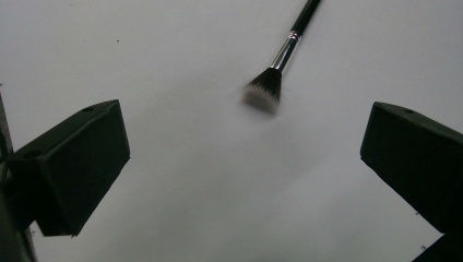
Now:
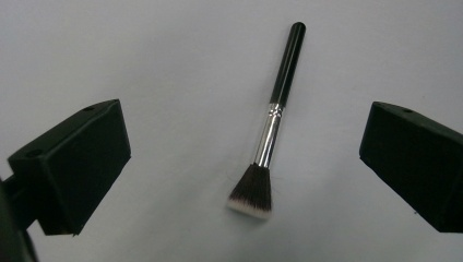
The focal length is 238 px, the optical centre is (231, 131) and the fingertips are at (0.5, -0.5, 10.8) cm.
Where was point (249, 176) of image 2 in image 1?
[264, 70]
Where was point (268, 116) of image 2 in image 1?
[287, 39]
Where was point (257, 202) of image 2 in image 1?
[268, 87]
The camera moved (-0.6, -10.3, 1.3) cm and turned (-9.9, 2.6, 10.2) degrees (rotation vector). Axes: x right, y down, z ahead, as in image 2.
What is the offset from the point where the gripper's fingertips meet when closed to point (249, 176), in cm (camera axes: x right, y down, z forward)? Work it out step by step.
Match in image 1: (264, 70)
Lens distortion: small
Without the rotation = (264, 70) rotated by (9.9, -2.6, -10.2) degrees = (239, 20)
Shift in y = 20 - 176 = -156 px
Pixels from centre = 20 - 131 = -111 px
Depth = (focal length * move down - pixels from centre * move ahead) / shift = (238 * (-10.3) - (-111) * 1.3) / (-156) = (-2451.4 - (-144.3)) / (-156) = -2307.1 / (-156) = 14.8 cm
Right of the camera = (x - centre x) * depth / focal length = (249 - 231) * 14.8 / 238 = 1.1 cm
Down from the camera = (y - centre y) * depth / focal length = (176 - 131) * 14.8 / 238 = 2.8 cm
From the fingertips = (right, down, depth) - fingertips = (1.1, 2.8, 14.8) - (0.5, -0.5, 10.8) = (0.6, 3.3, 4.0) cm
If I closed now, would that point be between the fingertips? no
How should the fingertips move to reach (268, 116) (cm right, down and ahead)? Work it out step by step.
Match in image 1: (287, 39)
Lens distortion: small
Without the rotation = (287, 39) rotated by (9.9, -2.6, -10.2) degrees = (258, -20)
Shift in y = -20 - 116 = -136 px
Pixels from centre = -20 - 131 = -151 px
Depth = (focal length * move down - pixels from centre * move ahead) / shift = (238 * (-10.3) - (-151) * 1.3) / (-136) = (-2451.4 - (-196.3)) / (-136) = -2255.1 / (-136) = 16.6 cm
Right of the camera = (x - centre x) * depth / focal length = (268 - 231) * 16.6 / 238 = 2.6 cm
Down from the camera = (y - centre y) * depth / focal length = (116 - 131) * 16.6 / 238 = -1.0 cm
From the fingertips = (right, down, depth) - fingertips = (2.6, -1.0, 16.6) - (0.5, -0.5, 10.8) = (2.1, -0.5, 5.8) cm
If I closed now, would that point be between the fingertips? no
